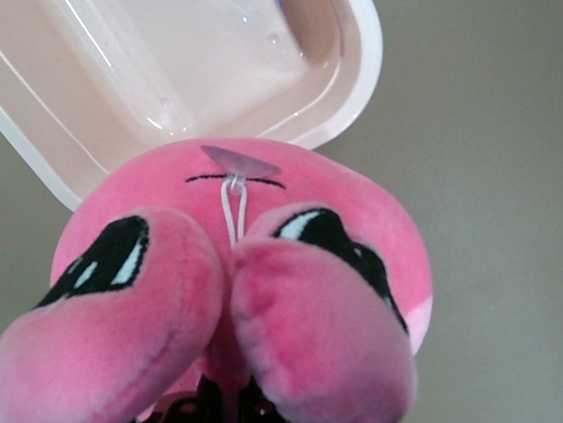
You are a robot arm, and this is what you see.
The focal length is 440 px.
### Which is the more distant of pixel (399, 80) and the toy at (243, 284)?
pixel (399, 80)

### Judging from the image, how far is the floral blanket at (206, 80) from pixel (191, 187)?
no floral blanket in this image

